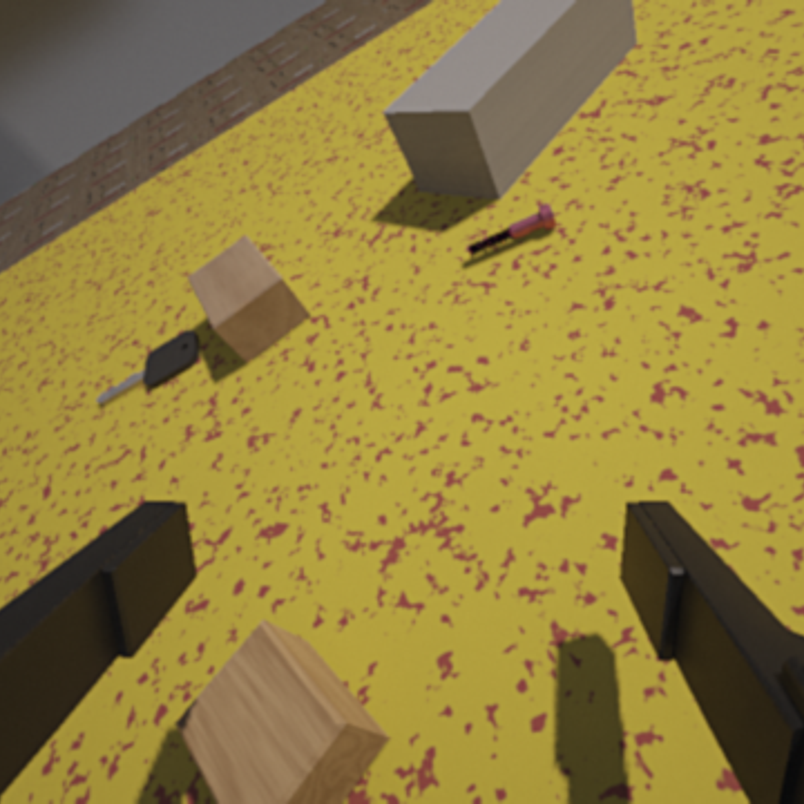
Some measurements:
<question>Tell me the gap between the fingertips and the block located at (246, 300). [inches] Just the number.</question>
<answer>6.0</answer>
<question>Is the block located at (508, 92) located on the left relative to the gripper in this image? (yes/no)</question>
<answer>no</answer>
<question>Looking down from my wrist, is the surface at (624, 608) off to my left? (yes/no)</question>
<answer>no</answer>
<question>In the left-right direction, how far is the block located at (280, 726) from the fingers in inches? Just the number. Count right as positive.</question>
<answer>-1.0</answer>
